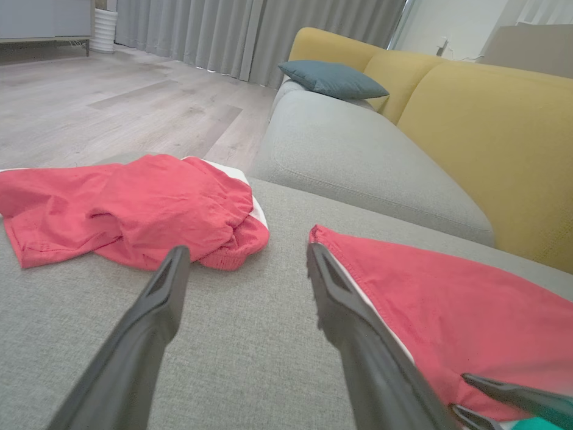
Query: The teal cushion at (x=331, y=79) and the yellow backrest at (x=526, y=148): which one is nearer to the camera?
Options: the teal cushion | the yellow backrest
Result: the yellow backrest
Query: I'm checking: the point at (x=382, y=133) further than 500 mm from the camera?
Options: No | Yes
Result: Yes
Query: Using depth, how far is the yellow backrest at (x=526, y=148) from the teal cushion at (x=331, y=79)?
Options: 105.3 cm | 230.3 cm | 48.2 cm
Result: 105.3 cm
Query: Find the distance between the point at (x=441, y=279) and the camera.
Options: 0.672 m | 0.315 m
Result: 0.315 m
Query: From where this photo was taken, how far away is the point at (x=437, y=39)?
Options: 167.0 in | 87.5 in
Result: 87.5 in
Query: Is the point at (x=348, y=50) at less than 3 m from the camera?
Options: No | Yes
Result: Yes
